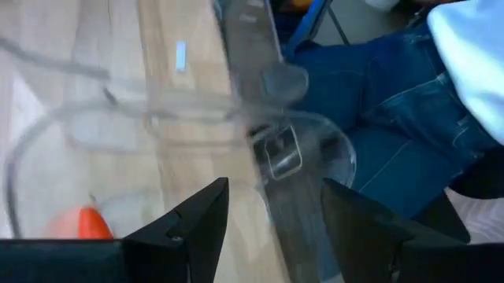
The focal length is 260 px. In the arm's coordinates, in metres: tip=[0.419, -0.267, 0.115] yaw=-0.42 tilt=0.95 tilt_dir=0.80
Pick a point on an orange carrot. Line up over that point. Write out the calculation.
Orange carrot: at (93, 228)
Going straight down, the gripper lands at: (201, 236)
Error right in the picture: about -0.077 m
Error up in the picture: about -0.002 m
Picture right, in the arm's axes = (cos(yaw), sin(yaw)) = (cos(-0.42), sin(-0.42)) = (0.913, -0.408)
Picture up, in the arm's axes = (-sin(yaw), cos(yaw)) = (0.408, 0.913)
Move = error right * picture right + error up * picture up = -0.077 * (0.913, -0.408) + (-0.002) * (0.408, 0.913) = (-0.071, 0.030) m
Goal = tip + move = (0.419, -0.267) + (-0.071, 0.030) = (0.348, -0.237) m
Distance to move = sqrt((-0.071)^2 + 0.030^2) = 0.077 m
Lined up to begin with (within 0.02 m)? 0.077 >= 0.02, so no
